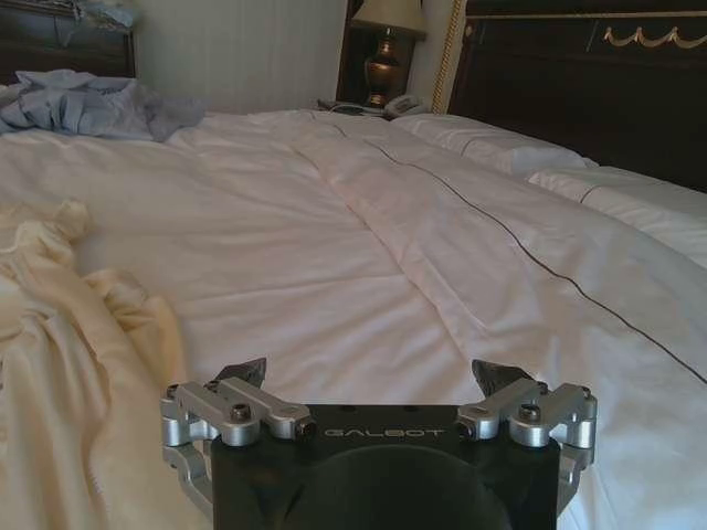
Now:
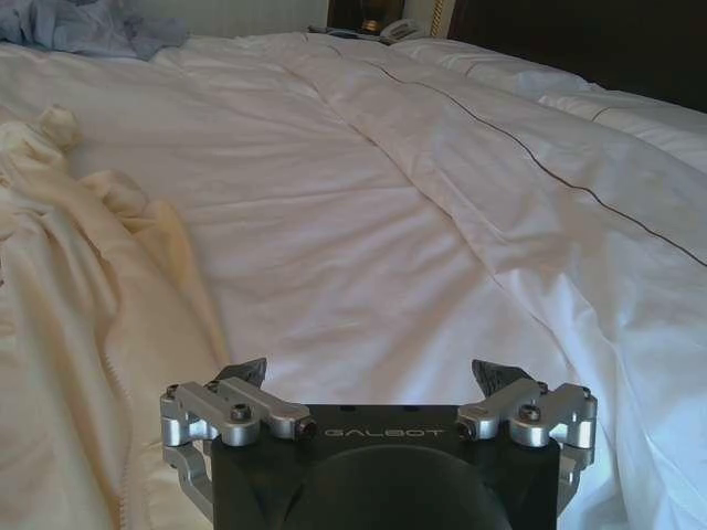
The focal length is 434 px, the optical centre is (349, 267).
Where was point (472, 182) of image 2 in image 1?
[458, 272]
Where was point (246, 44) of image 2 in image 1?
[257, 121]
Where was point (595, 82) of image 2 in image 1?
[589, 156]
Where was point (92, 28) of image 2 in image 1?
[114, 114]
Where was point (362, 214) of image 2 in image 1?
[351, 305]
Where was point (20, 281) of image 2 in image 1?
[18, 386]
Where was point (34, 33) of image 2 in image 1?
[63, 120]
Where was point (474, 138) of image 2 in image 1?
[463, 224]
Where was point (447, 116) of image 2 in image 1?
[439, 201]
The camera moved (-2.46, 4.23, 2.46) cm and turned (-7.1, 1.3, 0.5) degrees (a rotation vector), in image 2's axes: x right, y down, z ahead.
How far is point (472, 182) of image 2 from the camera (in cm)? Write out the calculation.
In image 1: (458, 272)
Lens distortion: small
Corrected for the turn = (458, 272) rotated by (7.1, -1.3, -0.5) degrees = (448, 217)
Shift in y = 217 - 182 = 35 px
Pixels from centre = 217 - 267 = -50 px
Depth = (focal length * move down - pixels from centre * move ahead) / shift = (434 * 4.23 - (-50) * 2.46) / 35 = (1835.82 - (-123)) / 35 = 1958.82 / 35 = 56.0 cm
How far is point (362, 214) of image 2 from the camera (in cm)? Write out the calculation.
In image 1: (351, 305)
Lens distortion: small
Corrected for the turn = (351, 305) rotated by (7.1, -1.3, -0.5) degrees = (341, 251)
Shift in y = 251 - 214 = 37 px
Pixels from centre = 251 - 267 = -16 px
Depth = (focal length * move down - pixels from centre * move ahead) / shift = (434 * 4.23 - (-16) * 2.46) / 37 = (1835.82 - (-39.36)) / 37 = 1875.18 / 37 = 50.7 cm
